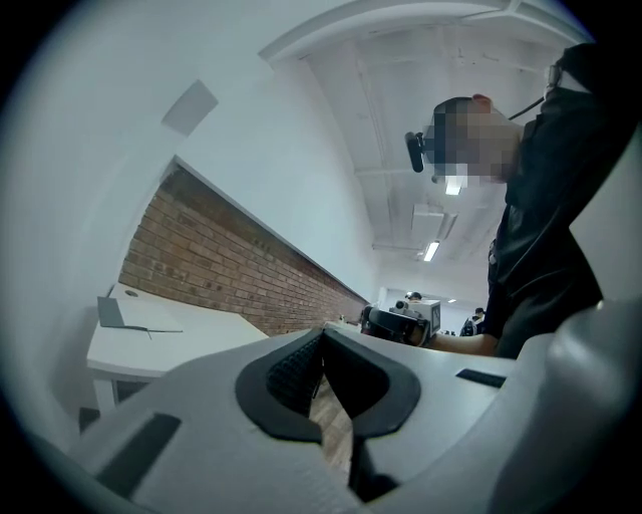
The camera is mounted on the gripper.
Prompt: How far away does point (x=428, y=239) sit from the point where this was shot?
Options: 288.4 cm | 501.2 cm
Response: 288.4 cm

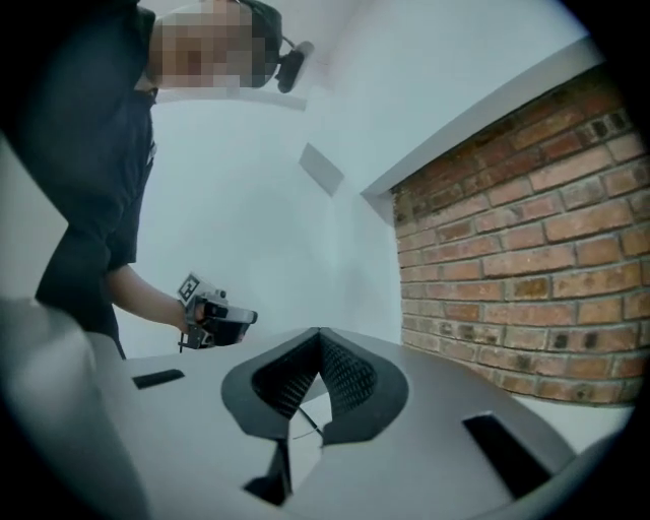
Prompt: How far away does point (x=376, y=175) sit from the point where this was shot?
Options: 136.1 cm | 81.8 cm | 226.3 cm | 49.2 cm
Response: 49.2 cm

